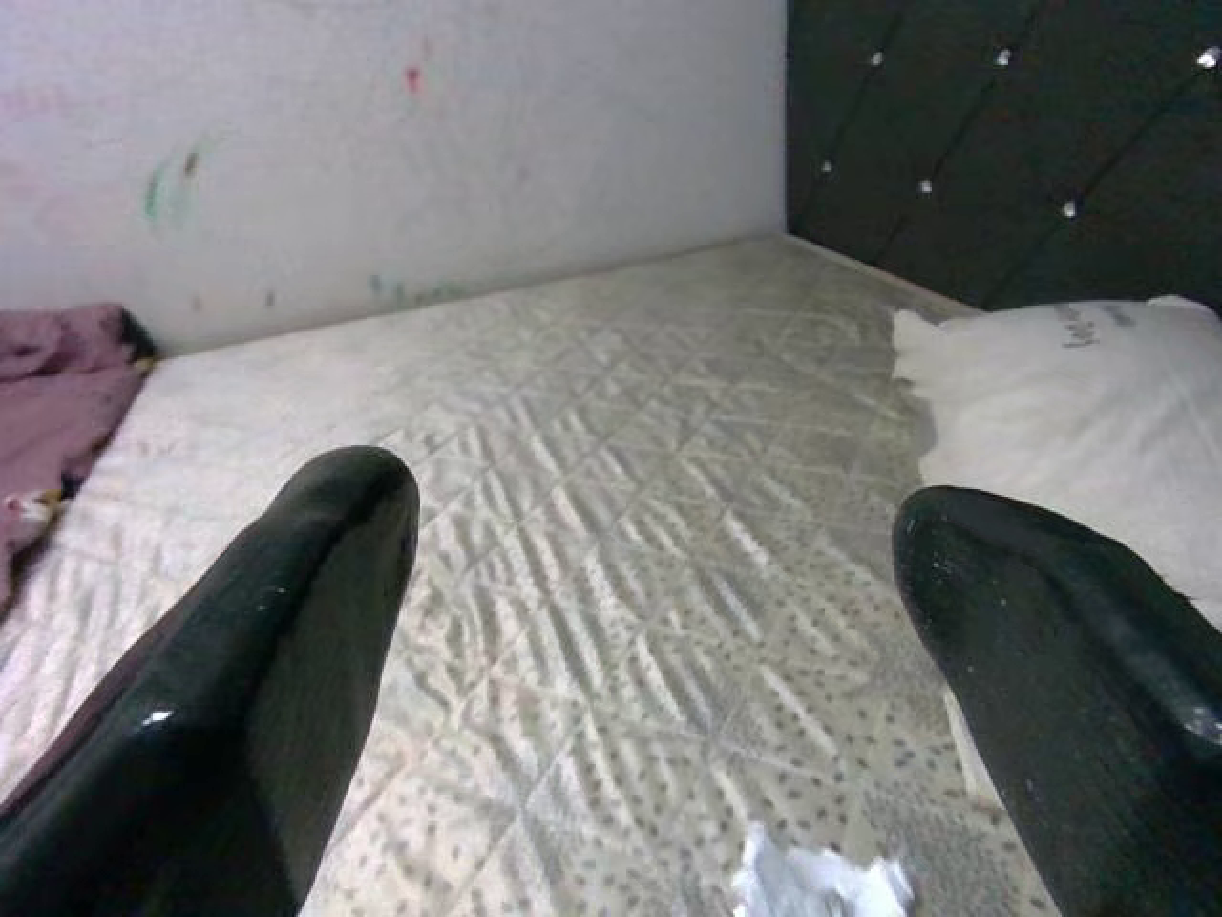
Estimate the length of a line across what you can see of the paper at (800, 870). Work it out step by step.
Actual size ≈ 9.3 cm
Edge pixels: (737, 870), (904, 870)
Apparent size = 904 - 737 = 167 px
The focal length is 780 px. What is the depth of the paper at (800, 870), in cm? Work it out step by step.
Depth = focal length * actual size / apparent size = 780 * 9.3 / 167 = 43.4 cm
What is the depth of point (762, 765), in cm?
51.3
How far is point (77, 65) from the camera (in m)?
1.102
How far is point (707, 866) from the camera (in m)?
0.457
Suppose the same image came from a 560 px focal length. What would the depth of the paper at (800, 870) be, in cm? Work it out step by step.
Depth = focal length * actual size / apparent size = 560 * 9.3 / 167 = 31.2 cm
